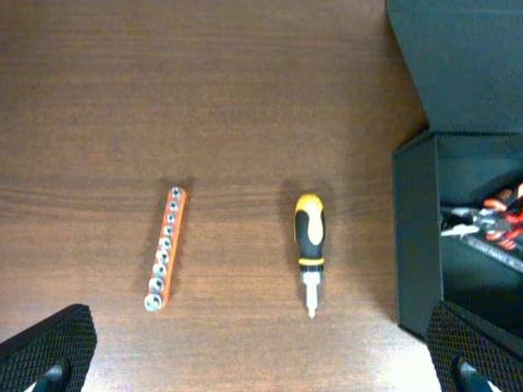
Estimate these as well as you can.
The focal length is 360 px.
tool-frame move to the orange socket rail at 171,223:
Left by 0.09 meters, then down by 0.11 meters, then forward by 0.23 meters.
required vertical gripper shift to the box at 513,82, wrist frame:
Up by 0.02 meters.
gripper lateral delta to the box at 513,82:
Right by 0.24 meters.
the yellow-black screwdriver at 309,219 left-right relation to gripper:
Right.
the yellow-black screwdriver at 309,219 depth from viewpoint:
0.34 meters.
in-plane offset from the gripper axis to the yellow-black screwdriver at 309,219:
Right by 0.04 meters, then down by 0.10 meters.
